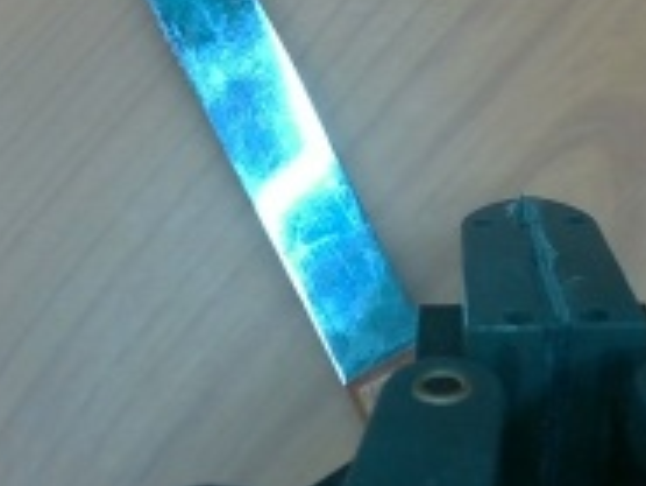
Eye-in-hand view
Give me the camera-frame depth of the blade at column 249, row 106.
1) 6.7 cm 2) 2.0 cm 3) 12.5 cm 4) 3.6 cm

3

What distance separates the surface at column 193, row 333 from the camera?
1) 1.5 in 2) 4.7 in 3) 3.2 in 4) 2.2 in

2

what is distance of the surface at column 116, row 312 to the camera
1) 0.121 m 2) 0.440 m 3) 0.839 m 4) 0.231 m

1

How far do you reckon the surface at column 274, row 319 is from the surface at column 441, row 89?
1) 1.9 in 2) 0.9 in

1

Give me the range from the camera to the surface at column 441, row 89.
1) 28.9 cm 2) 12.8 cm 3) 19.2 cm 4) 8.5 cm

2

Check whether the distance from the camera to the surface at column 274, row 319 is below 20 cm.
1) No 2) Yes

2

